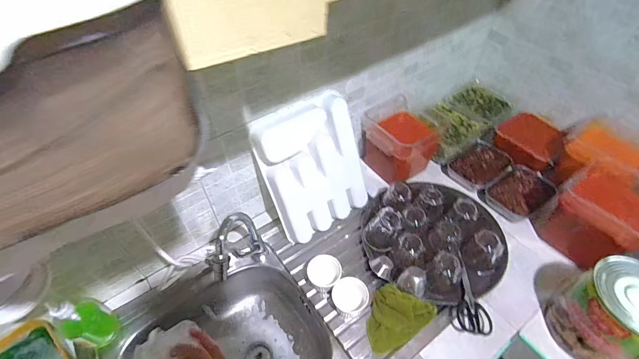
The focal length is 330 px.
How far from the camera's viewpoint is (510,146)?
100.9 cm

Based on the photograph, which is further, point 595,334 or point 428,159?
point 428,159

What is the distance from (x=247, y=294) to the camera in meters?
0.889

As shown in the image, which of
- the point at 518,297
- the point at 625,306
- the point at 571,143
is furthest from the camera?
the point at 571,143

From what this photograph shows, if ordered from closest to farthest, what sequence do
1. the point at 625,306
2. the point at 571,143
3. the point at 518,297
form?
the point at 625,306
the point at 518,297
the point at 571,143

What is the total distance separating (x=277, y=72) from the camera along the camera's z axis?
0.663 m

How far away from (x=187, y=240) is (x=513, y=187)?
0.864 m

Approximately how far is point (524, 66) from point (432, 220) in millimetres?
589

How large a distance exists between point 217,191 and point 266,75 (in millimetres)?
279

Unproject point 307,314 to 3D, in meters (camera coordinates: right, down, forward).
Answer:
(-0.029, 0.312, 0.771)

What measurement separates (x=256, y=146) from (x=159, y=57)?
1.857 ft

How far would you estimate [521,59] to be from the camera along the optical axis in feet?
3.297

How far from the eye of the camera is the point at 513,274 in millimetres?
763

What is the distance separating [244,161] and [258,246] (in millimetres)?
202

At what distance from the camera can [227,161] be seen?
71.3 cm

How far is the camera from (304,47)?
0.659 metres

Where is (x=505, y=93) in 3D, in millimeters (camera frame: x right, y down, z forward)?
(614, -285, 1109)

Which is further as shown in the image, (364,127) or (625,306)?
(364,127)

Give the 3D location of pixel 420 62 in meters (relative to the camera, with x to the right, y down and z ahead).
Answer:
(0.274, -0.321, 0.917)

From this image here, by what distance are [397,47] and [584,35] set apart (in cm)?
49.7

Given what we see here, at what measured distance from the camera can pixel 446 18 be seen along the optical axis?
0.851 metres

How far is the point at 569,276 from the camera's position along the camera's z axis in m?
0.757
